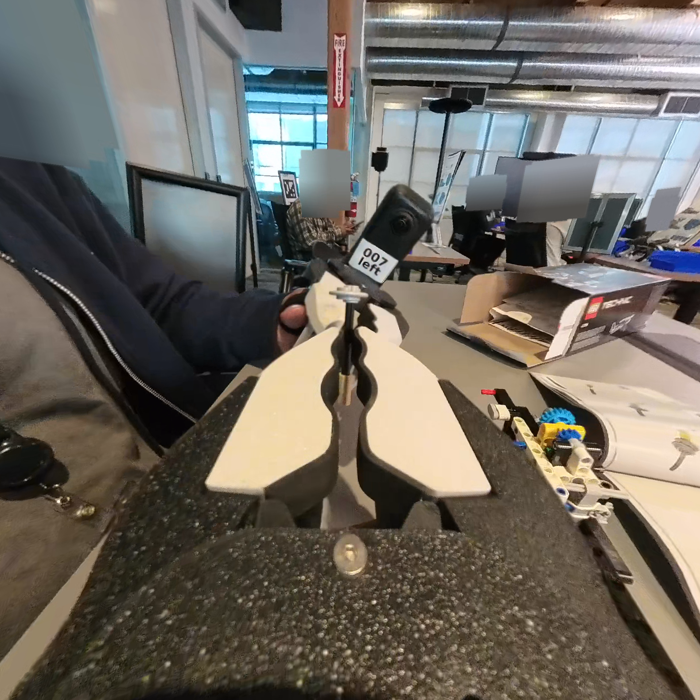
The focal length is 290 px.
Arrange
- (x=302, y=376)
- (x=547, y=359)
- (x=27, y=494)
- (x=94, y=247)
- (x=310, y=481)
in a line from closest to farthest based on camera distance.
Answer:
(x=310, y=481) < (x=302, y=376) < (x=27, y=494) < (x=94, y=247) < (x=547, y=359)

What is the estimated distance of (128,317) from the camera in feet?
0.958

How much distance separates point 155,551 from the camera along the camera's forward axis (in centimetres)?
5.3

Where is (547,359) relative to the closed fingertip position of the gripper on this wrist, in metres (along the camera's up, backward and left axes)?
(-0.022, -0.248, -0.264)

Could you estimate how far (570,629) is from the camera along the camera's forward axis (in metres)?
0.043

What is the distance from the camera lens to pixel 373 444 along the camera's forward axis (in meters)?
0.074

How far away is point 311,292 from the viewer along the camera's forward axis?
0.620 feet

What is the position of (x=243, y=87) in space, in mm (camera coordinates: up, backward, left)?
(3057, -3418, 1241)

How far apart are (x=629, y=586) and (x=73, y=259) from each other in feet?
1.507

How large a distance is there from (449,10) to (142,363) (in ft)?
16.807

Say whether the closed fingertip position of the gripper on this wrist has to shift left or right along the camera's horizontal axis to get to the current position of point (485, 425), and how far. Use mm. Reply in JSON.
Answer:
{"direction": "right", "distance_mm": 37}

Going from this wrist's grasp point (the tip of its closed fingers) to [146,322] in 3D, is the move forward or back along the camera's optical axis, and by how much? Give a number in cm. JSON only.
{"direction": "forward", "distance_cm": 16.4}

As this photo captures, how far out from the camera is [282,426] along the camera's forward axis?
7.8cm

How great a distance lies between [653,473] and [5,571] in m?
0.408

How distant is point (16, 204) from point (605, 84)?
678.3 cm

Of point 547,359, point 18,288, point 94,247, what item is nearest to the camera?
point 18,288

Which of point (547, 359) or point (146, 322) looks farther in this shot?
point (547, 359)

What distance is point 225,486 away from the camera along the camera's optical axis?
64mm

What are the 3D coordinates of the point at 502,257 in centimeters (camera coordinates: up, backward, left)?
(143.2, -453.1, -235.4)

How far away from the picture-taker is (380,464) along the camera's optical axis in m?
0.069

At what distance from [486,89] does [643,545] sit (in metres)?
6.893

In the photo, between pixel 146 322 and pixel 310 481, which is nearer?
pixel 310 481

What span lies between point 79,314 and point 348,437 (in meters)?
0.256

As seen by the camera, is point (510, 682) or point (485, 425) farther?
point (485, 425)

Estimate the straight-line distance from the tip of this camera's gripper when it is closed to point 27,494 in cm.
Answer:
21.2

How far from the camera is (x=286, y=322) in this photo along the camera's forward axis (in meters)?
0.259

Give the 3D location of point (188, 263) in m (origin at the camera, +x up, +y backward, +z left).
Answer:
(0.219, -0.747, 0.411)
